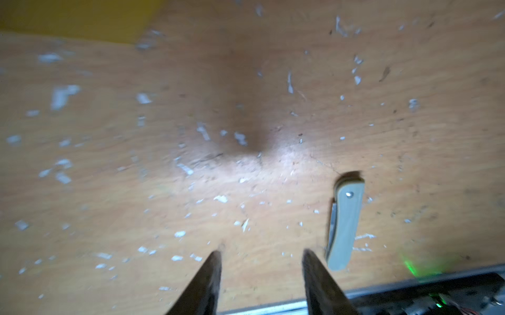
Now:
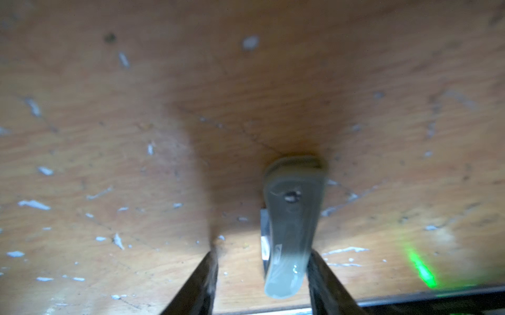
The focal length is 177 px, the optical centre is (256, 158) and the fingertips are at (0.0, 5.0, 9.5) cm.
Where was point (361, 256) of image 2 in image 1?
[372, 242]
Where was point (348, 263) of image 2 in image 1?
[364, 248]
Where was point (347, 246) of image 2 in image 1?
[365, 233]
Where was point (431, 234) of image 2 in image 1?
[408, 226]
